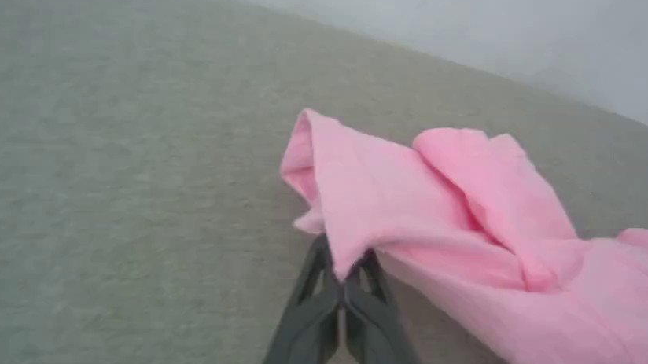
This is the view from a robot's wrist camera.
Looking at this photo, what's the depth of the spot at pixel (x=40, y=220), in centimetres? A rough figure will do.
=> 17 centimetres
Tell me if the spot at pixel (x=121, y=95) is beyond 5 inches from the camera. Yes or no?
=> Yes
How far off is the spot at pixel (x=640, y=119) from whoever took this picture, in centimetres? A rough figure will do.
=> 67 centimetres
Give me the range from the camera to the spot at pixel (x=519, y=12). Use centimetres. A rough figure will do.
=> 49 centimetres
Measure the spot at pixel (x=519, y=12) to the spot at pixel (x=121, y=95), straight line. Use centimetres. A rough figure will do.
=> 48 centimetres
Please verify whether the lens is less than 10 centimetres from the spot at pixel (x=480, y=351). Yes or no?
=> No
